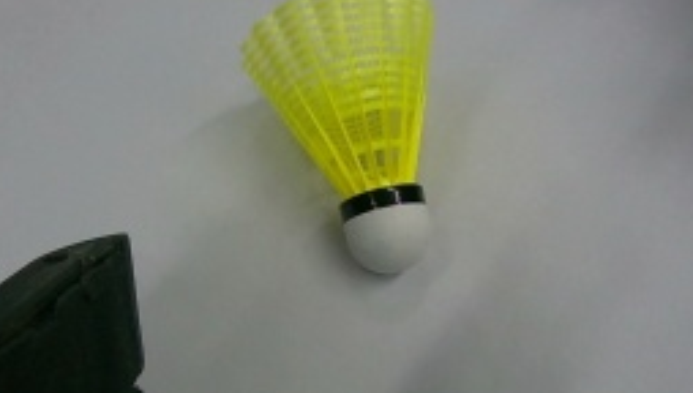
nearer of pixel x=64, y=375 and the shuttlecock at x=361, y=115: Pixel x=64, y=375.
